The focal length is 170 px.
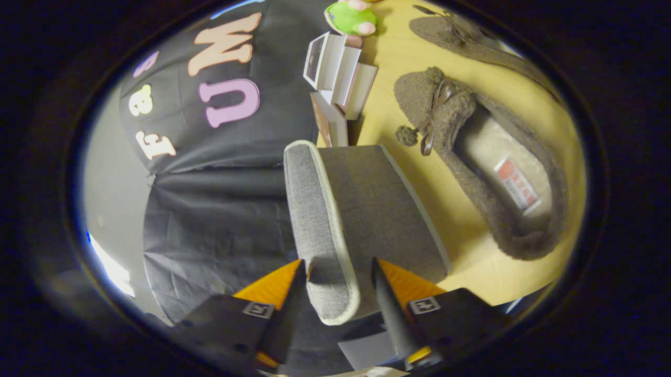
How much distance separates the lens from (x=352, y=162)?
244mm

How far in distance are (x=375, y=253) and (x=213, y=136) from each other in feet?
3.49

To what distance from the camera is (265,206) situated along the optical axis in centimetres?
88.2

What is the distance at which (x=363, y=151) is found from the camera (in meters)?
0.27

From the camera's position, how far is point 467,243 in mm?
154

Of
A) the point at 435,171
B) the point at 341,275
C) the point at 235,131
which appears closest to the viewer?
the point at 341,275

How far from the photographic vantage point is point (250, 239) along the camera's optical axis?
2.455 ft

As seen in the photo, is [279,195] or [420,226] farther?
[279,195]

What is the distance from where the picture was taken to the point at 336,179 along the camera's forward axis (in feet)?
0.70

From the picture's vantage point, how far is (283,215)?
88.1cm

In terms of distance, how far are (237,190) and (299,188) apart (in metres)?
0.90

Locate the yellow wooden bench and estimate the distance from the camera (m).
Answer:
(466,251), 0.154 m

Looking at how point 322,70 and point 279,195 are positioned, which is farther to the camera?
point 279,195

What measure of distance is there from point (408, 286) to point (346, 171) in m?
0.18

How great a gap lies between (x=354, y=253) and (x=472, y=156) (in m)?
0.17

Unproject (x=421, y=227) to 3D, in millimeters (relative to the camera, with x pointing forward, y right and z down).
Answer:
(195, 100, 46)

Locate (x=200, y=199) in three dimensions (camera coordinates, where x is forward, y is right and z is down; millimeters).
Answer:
(755, -814, 29)

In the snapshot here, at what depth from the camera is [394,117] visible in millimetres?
254
